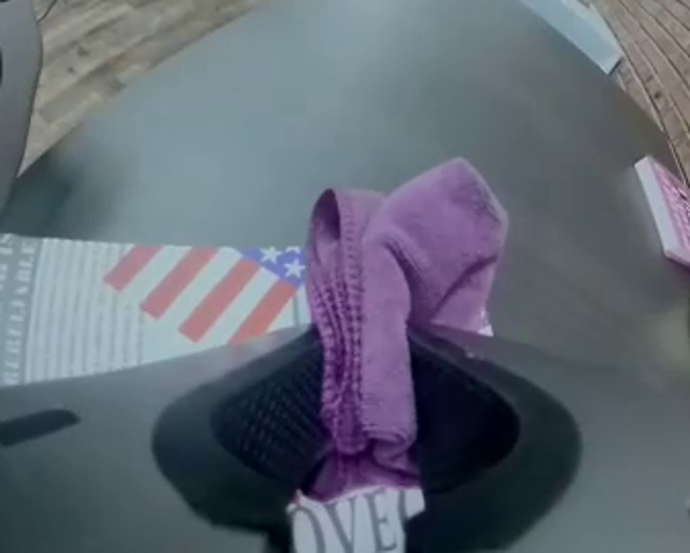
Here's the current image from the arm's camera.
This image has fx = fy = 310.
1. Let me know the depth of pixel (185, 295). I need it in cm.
11.7 centimeters
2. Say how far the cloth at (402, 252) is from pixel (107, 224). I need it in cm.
14.4 centimeters
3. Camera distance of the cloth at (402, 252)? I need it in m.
0.108 meters
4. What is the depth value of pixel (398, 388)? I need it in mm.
92 millimeters
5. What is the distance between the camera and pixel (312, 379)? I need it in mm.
96 millimeters
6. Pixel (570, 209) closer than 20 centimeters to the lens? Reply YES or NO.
NO
